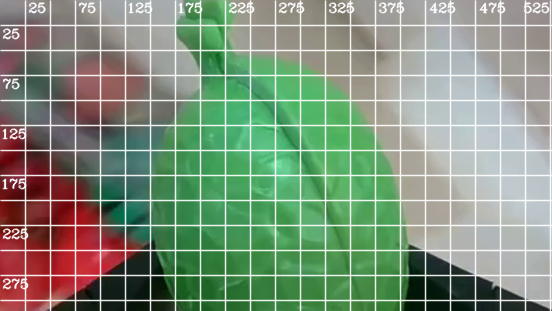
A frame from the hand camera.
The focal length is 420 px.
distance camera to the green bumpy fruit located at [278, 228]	66 mm
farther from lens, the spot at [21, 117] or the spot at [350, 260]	The spot at [21, 117]
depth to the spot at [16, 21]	225 mm
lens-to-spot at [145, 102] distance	235 mm
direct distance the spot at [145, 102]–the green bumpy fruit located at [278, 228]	189 mm
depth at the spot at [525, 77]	212 mm
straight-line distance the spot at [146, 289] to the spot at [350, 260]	36 mm
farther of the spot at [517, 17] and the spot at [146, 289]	The spot at [517, 17]
